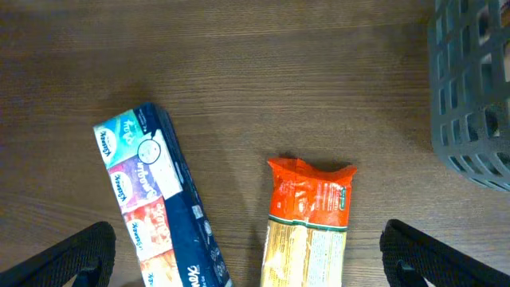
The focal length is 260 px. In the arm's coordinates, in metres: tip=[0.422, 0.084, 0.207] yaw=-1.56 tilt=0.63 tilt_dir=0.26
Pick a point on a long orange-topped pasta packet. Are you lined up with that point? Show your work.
Long orange-topped pasta packet: pixel (311, 202)
Spot straight below the gripper: (285, 201)
Offset right in the picture ≈ 0.027 m
Offset up in the picture ≈ 0.000 m
Picture right, in the arm's axes = (cos(yaw), sin(yaw)) = (cos(-1.56), sin(-1.56)) = (0.011, -1.000)
Picture up, in the arm's axes = (-sin(yaw), cos(yaw)) = (1.000, 0.011)
Move = offset right · picture right + offset up · picture up = 0.027 · (0.011, -1.000) + 0.000 · (1.000, 0.011) = (0.000, -0.027) m
Target = tip + move = (0.422, 0.084) + (0.000, -0.027) = (0.422, 0.057) m
Distance to move = √(0.000² + (-0.027)²) = 0.027 m
Lined up (within 0.02 m)? 0.027 ≥ 0.02, so no
